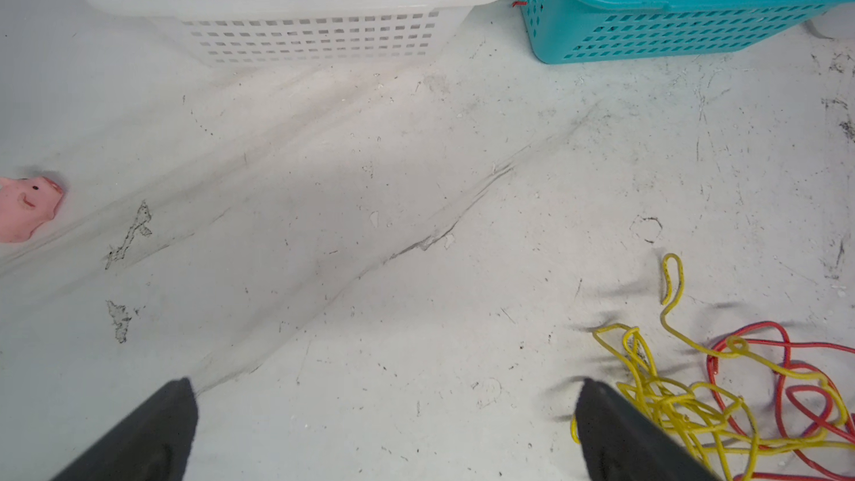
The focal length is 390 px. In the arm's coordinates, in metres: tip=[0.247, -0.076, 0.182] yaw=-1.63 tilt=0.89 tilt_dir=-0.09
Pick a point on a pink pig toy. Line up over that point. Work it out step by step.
Pink pig toy: pixel (17, 210)
Spot straight below the gripper: (377, 387)
Offset right in the picture ≈ -0.232 m
Offset up in the picture ≈ 0.100 m
Picture right, in the arm's axes = (cos(yaw), sin(yaw)) = (cos(-1.63), sin(-1.63)) = (-0.059, -0.998)
Picture up, in the arm's axes = (-sin(yaw), cos(yaw)) = (0.998, -0.059)
Move = offset right × picture right + offset up × picture up = -0.232 × (-0.059, -0.998) + 0.100 × (0.998, -0.059) = (0.113, 0.226) m
New position = tip + move = (0.247, -0.076) + (0.113, 0.226) = (0.360, 0.150) m
Length of the move = √(0.113² + 0.226²) = 0.253 m
Lined up before moving (within 0.02 m)? 0.253 ≥ 0.02, so no
